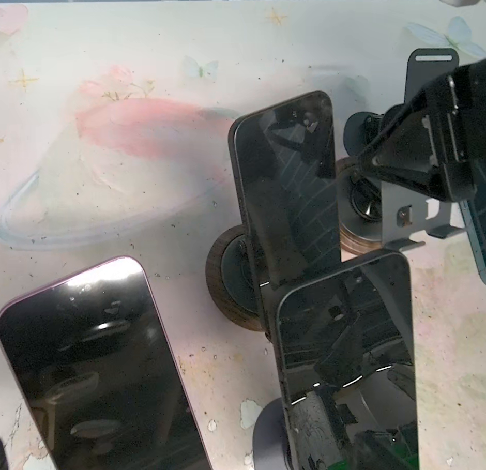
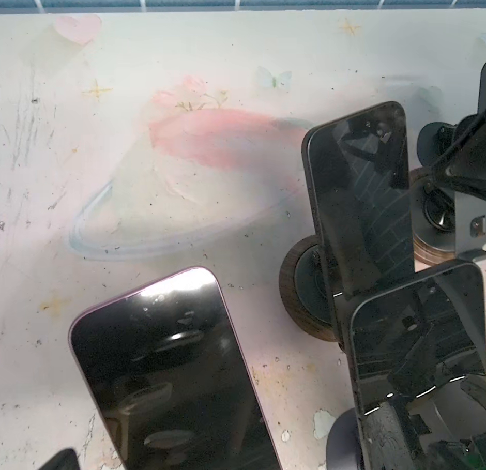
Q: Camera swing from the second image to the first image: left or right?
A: right
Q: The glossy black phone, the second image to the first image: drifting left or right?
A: left
